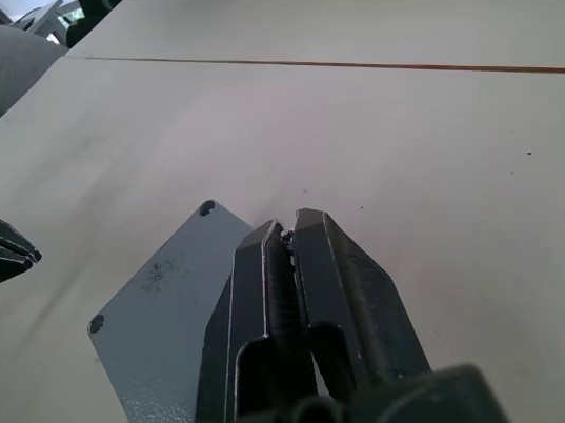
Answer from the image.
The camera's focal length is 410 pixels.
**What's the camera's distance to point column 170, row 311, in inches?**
4.8

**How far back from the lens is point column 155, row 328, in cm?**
11.9

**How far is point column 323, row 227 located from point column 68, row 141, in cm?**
36.3

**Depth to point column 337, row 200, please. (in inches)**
8.0

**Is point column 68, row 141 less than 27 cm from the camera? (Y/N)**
N

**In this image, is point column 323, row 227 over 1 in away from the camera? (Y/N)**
Y

